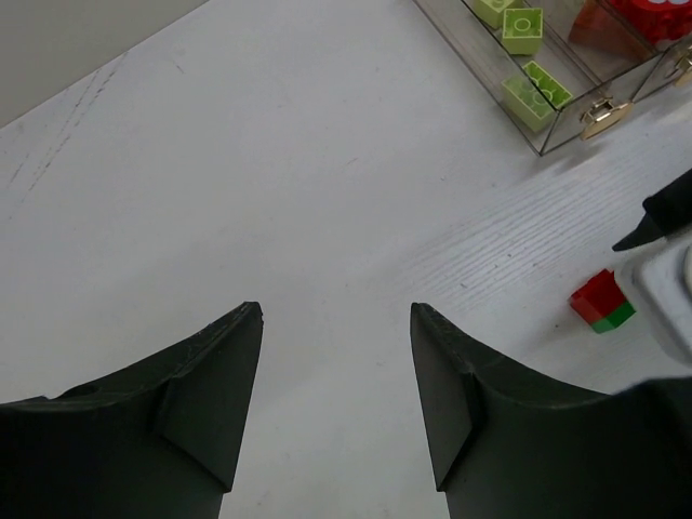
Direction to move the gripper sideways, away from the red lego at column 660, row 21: left.
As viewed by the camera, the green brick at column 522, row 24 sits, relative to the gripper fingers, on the right.
